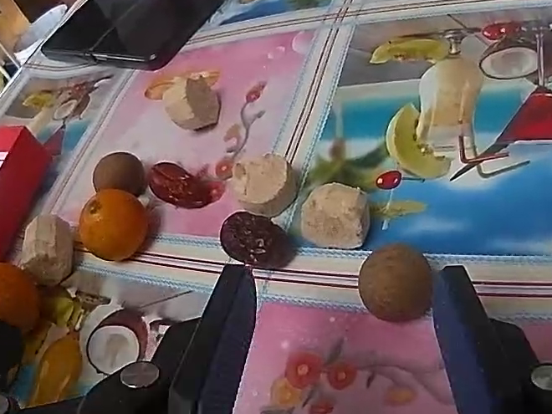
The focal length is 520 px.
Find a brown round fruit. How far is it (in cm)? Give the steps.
Location: (395, 283)
Edges: (395, 242), (395, 321)
Size in the image = 321 - 242 = 79 px
Physical size: about 2.3 cm
Depth = focal length * physical size / size in the image = 520 * 2.3 / 79 = 15.1 cm
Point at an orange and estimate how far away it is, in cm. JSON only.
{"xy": [112, 223], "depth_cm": 19.4}
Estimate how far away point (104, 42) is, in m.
0.340
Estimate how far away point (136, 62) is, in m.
0.311
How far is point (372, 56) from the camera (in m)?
0.240
